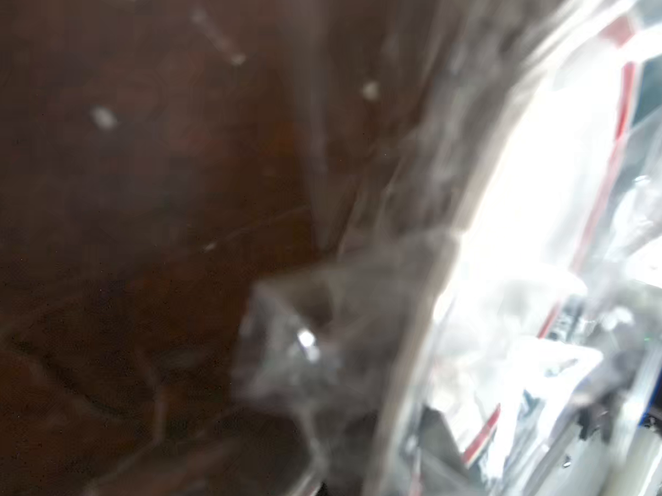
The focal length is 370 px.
the surface at (285, 67) camera depth - 2.5 in
the surface at (94, 180) distance from viewpoint - 2.2 in
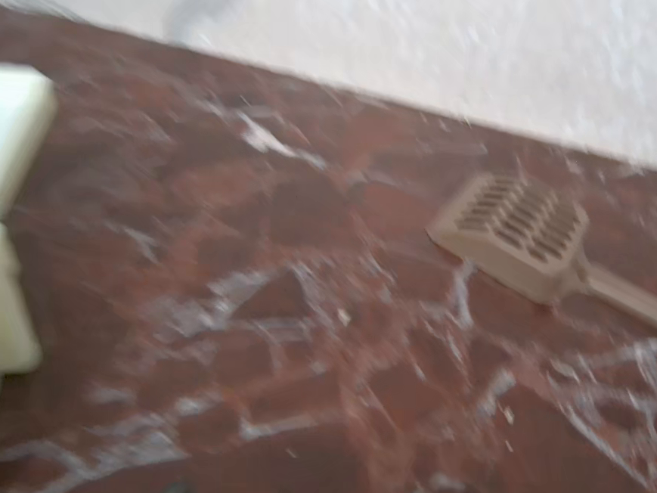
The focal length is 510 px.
the surface at (403, 429) camera depth - 9.9 in
the surface at (539, 438) distance from viewpoint - 9.8 in
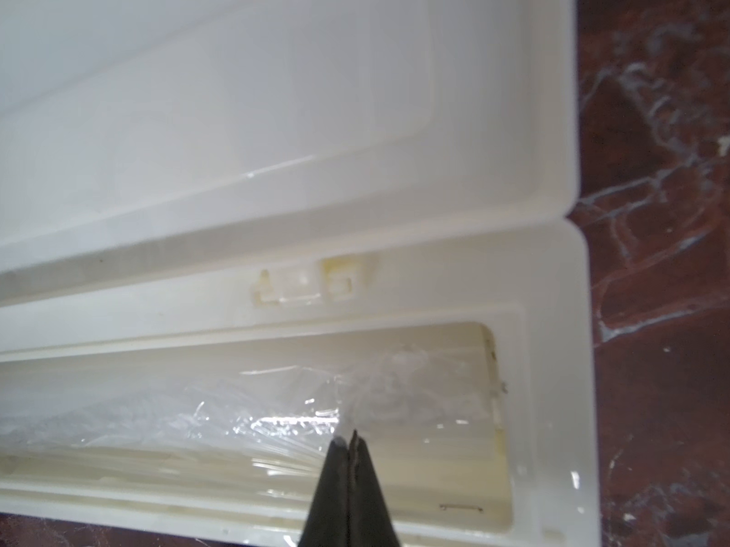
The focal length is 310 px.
the surface at (623, 409) camera depth - 5.7 in
the surface at (705, 499) distance from viewpoint - 5.8 in
